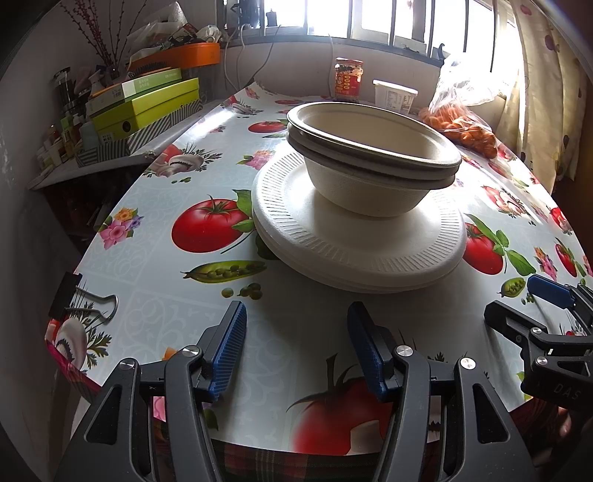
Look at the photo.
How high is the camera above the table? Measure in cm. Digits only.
12.0
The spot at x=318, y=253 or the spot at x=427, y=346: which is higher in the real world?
spot at x=318, y=253
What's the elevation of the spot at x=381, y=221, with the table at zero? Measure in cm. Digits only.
1.6
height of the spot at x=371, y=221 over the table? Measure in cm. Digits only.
1.6
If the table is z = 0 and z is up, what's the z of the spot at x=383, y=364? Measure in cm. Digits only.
4.0
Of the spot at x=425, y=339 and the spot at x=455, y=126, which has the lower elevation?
spot at x=425, y=339
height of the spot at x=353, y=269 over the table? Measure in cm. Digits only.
2.7
